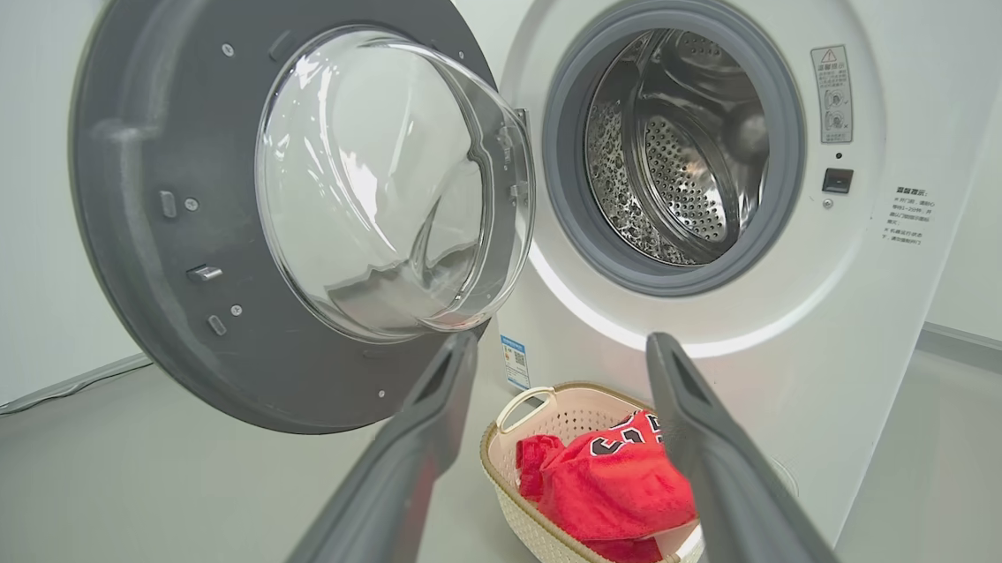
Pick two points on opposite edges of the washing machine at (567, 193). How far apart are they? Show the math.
Real span ≈ 60.7 cm
Edge pixels: (75, 95), (940, 269)
Span in the image = √((940 - 75)² + (269 - 95)²) = 882 px
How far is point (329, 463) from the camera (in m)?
0.771
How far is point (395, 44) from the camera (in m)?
0.354
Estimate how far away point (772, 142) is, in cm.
40.8
